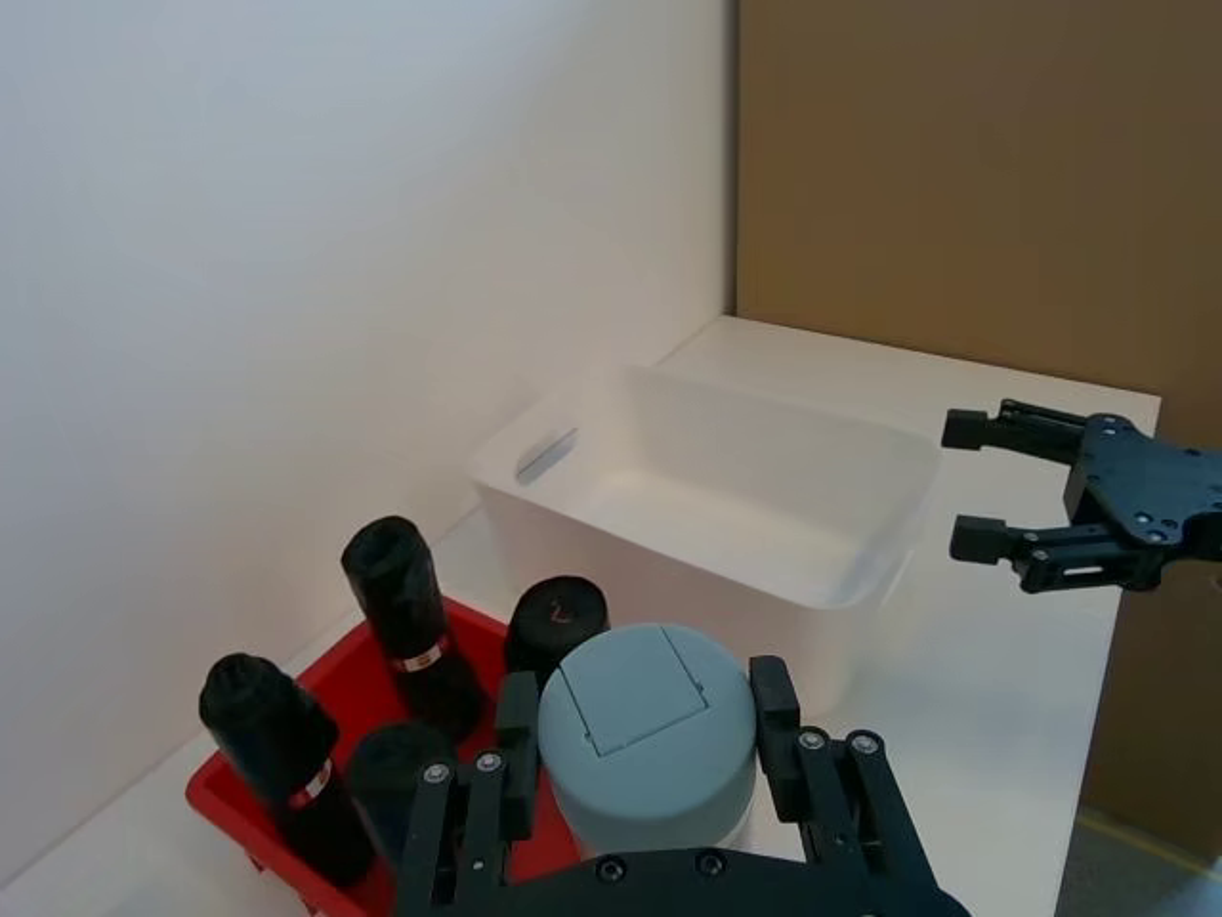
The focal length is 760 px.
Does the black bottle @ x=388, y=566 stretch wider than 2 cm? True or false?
true

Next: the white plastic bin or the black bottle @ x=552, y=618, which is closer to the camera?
the black bottle

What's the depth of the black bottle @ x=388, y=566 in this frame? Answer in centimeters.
38.7 cm

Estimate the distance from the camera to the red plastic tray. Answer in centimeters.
47.0 cm

